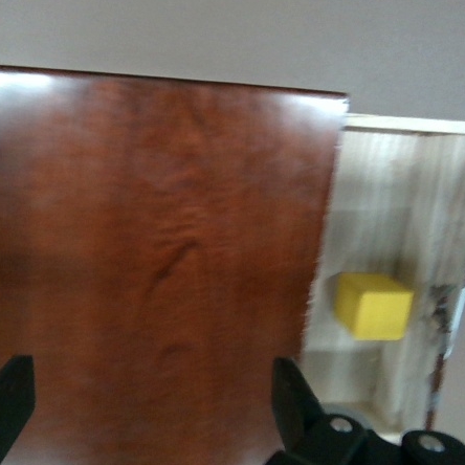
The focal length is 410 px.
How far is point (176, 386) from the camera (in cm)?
33.7
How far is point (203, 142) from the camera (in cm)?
28.6
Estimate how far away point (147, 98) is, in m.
0.277
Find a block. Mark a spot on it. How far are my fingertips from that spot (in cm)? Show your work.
Where the fingertips would meet: at (152, 377), depth ~ 16.4 cm
Block: at (373, 307), depth ~ 37.3 cm
Ahead = object depth - fingertip depth = 37.3 - 16.4 = 20.9 cm
Right of the fingertips ~ 19.0 cm
Down from the fingertips ~ 1.4 cm
Straight-line distance = sqrt(ahead**2 + right**2 + down**2) = sqrt(20.9**2 + 19.0**2 + 1.4**2) = 28.3 cm
